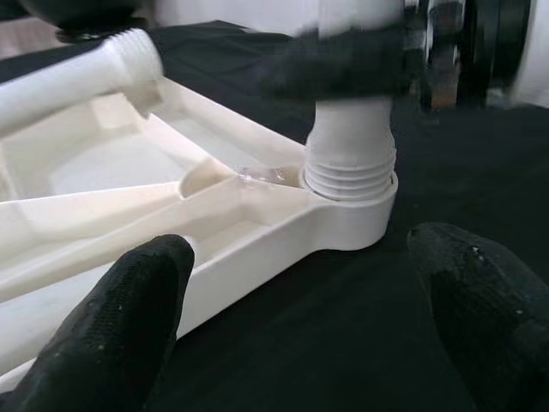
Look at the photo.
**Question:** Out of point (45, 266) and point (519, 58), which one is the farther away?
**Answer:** Point (45, 266).

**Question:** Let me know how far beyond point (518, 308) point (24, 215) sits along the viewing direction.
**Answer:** Around 14.1 centimeters.

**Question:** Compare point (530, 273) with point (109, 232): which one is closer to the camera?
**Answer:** Point (530, 273).

